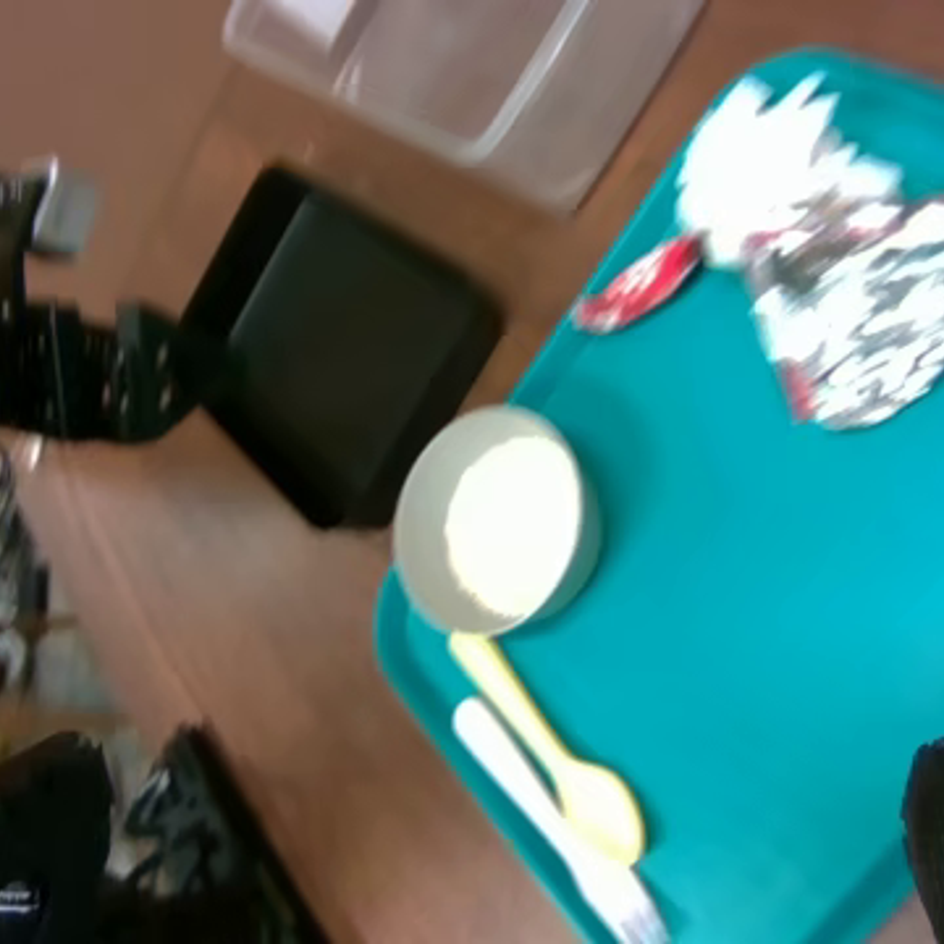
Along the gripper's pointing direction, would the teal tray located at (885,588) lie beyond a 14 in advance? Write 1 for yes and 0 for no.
0
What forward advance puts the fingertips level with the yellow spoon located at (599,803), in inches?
9.4 in
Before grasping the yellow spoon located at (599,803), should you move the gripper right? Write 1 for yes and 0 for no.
1
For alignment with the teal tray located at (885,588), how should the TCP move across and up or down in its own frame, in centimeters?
16.4 cm right and 13.0 cm down
